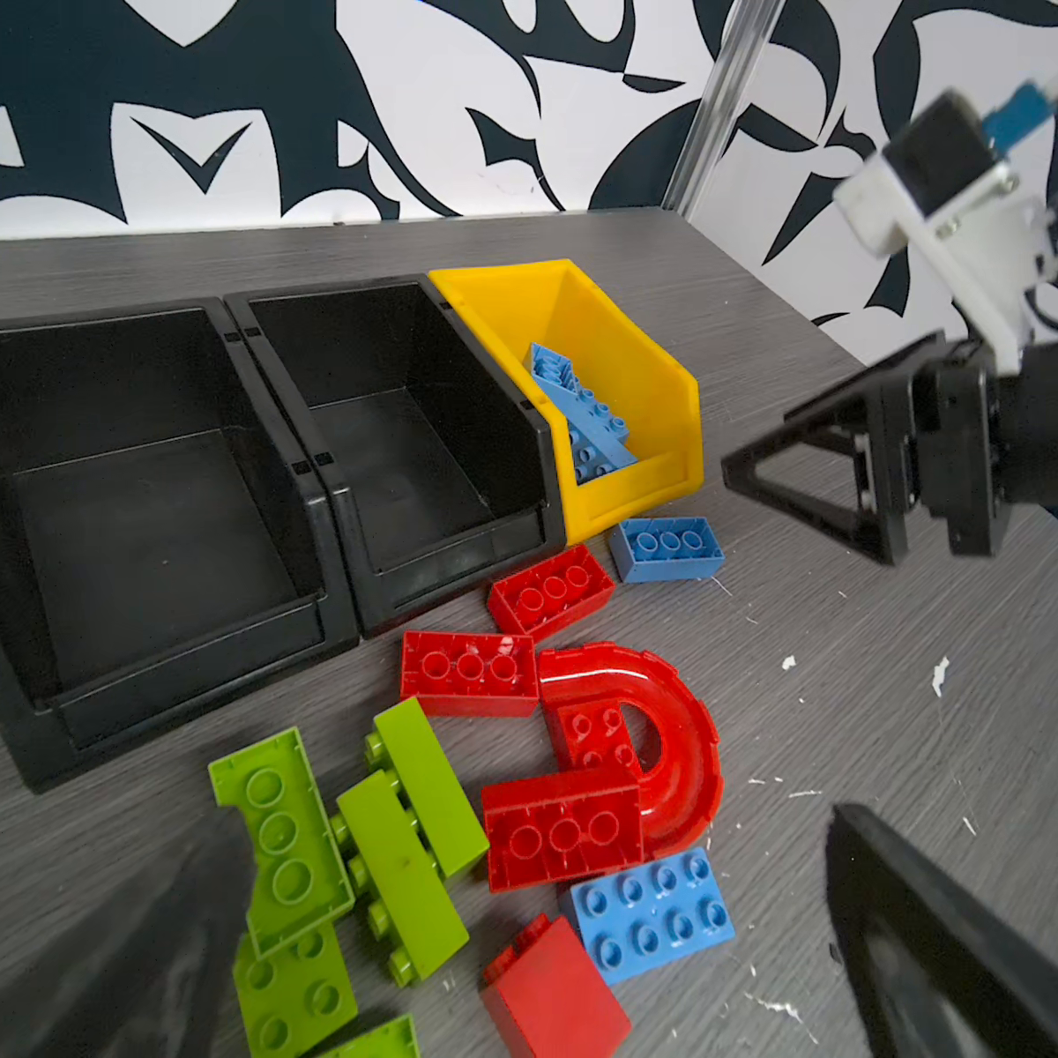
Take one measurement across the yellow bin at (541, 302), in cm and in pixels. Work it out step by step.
True size ≈ 19.3 cm
Edges: (528, 263), (655, 505)
Apparent size = √((655 − 528)² + (505 − 263)²) = 273 px
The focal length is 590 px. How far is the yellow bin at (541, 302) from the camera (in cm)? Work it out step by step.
Distance from the camera = focal length × true size ÷ apparent size = 590 × 19.3 ÷ 273 = 41.7 cm
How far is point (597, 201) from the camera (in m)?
0.76
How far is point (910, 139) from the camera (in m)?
0.22
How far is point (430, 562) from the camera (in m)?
0.28
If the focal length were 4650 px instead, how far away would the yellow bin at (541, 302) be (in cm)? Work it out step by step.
Distance from the camera = focal length × true size ÷ apparent size = 4650 × 19.3 ÷ 273 = 328.7 cm
